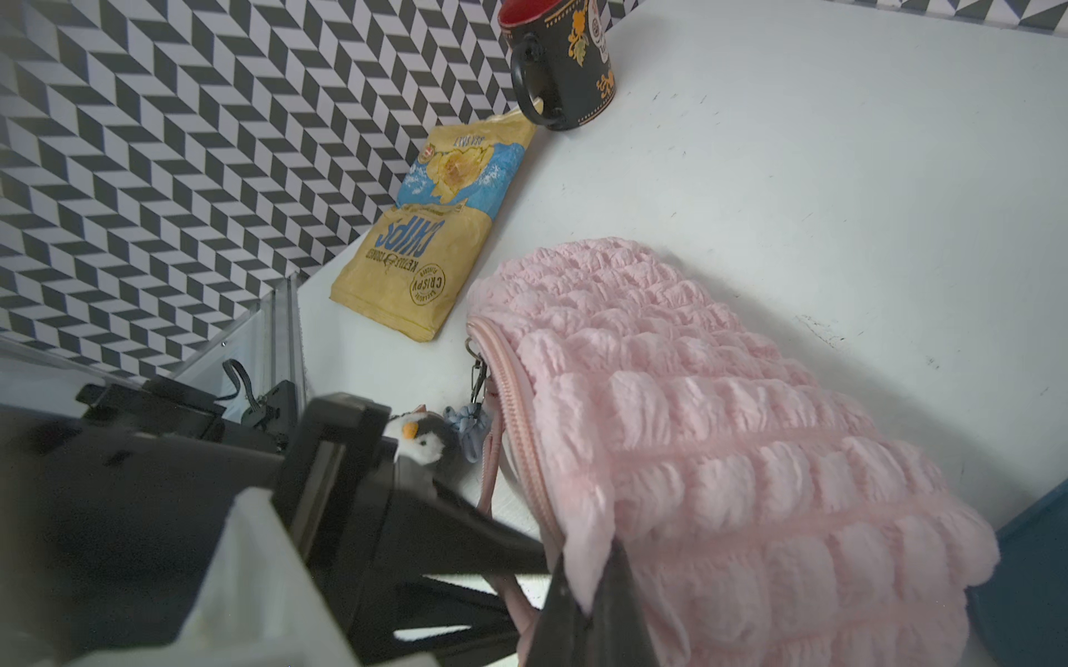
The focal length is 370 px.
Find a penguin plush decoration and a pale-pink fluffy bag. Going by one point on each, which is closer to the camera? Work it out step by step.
Penguin plush decoration: at (420, 429), depth ~ 27.4 cm
Pale-pink fluffy bag: at (806, 547), depth ~ 10.6 cm
Depths: 10.6 < 27.4
Closer to the camera: pale-pink fluffy bag
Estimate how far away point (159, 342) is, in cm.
51.2
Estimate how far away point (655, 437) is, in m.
0.104
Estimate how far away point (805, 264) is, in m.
0.259
